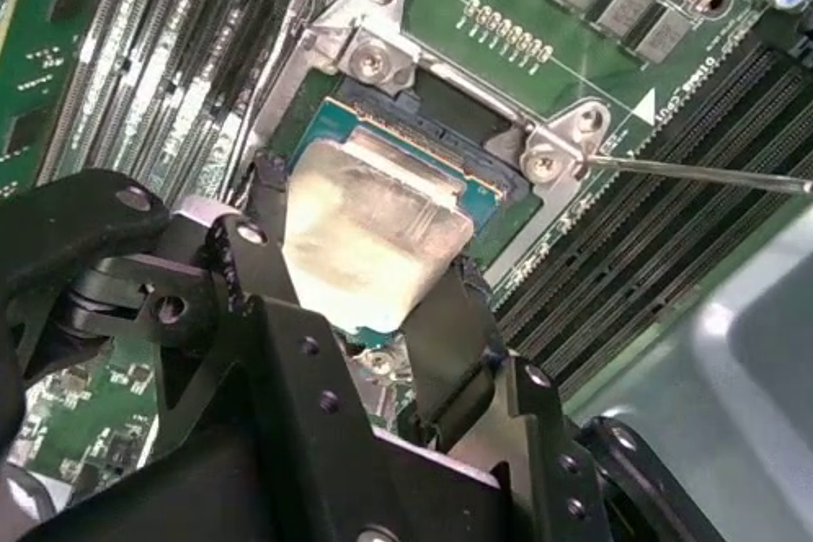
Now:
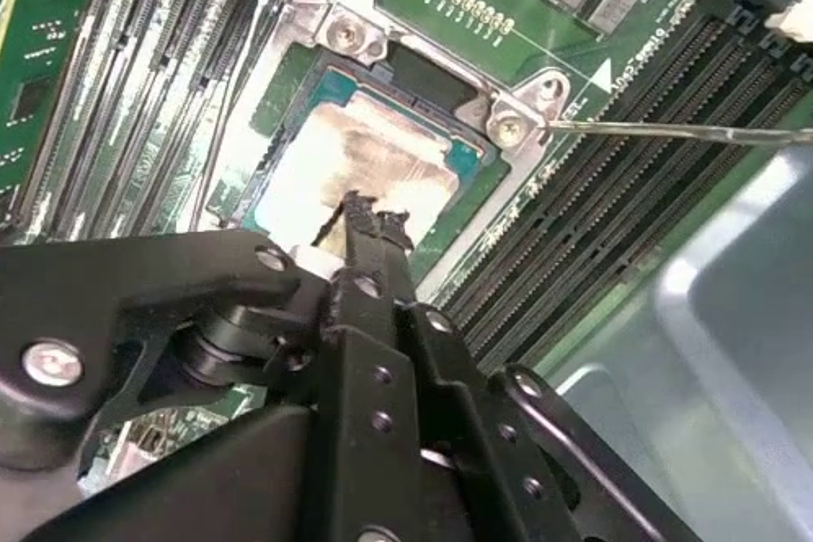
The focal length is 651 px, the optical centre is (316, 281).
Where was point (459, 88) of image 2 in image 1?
[491, 120]
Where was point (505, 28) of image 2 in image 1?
[543, 56]
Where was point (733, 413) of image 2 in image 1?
[785, 474]
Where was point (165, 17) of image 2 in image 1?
[173, 41]
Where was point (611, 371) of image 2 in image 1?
[643, 415]
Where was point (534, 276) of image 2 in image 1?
[564, 316]
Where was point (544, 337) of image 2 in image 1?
[571, 376]
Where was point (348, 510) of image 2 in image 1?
on the gripper
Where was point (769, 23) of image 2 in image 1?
out of view
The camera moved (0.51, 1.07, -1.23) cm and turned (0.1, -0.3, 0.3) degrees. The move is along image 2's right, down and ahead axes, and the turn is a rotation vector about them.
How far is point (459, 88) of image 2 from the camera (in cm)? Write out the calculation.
Same point in image 1: (491, 120)
Lens distortion: small
Corrected for the turn = (491, 120) rotated by (-0.1, 0.3, -0.3) degrees = (494, 120)
Shift in x = 494 - 459 = 35 px
Pixels from centre = 494 - 316 = 178 px
Depth = (focal length * move right - pixels from centre * move ahead) / shift = (651 * 0.51 - 178 * (-1.23)) / 35 = (332.01 - (-218.94)) / 35 = 550.95 / 35 = 15.7 cm
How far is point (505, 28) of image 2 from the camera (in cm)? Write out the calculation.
Same point in image 1: (543, 56)
Lens distortion: small
Corrected for the turn = (543, 56) rotated by (-0.1, 0.3, -0.3) degrees = (546, 56)
Shift in x = 546 - 505 = 41 px
Pixels from centre = 546 - 316 = 230 px
Depth = (focal length * move right - pixels from centre * move ahead) / shift = (651 * 0.51 - 230 * (-1.23)) / 41 = (332.01 - (-282.9)) / 41 = 614.91 / 41 = 15.0 cm
